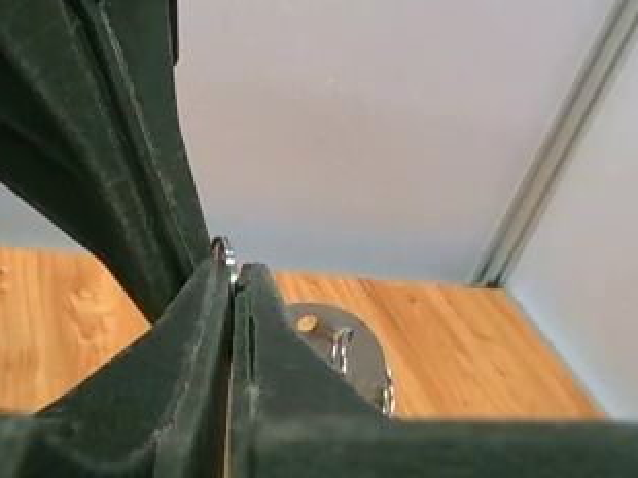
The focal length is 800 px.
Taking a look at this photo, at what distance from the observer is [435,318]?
0.942 metres

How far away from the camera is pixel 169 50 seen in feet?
0.519

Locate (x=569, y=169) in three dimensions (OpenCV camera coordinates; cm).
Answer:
(30.6, -8.6, 99.9)

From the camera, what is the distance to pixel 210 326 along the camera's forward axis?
0.110 meters

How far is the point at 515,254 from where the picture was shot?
107.3 cm

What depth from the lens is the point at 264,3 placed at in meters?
0.788

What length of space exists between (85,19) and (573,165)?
0.919 metres

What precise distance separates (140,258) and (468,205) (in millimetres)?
900

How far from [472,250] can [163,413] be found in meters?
1.019

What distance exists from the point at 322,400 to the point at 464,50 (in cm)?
85.7

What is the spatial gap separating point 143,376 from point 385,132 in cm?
85.2

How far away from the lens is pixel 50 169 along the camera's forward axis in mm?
181

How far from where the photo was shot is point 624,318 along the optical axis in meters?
0.911

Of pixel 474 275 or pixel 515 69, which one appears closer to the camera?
pixel 515 69

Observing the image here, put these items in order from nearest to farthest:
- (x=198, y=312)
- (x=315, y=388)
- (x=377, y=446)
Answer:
(x=377, y=446) < (x=315, y=388) < (x=198, y=312)

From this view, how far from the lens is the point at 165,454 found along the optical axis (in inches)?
2.54

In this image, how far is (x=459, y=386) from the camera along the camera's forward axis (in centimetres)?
84.9

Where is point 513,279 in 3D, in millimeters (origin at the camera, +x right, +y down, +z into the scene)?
(254, 51, 1077)

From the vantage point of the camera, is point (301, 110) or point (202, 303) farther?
point (301, 110)

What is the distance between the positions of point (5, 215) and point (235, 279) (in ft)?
2.518

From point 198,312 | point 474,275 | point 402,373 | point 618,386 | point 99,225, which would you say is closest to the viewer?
point 198,312

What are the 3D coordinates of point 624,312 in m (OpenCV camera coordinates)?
(0.336, 0.079, 0.911)
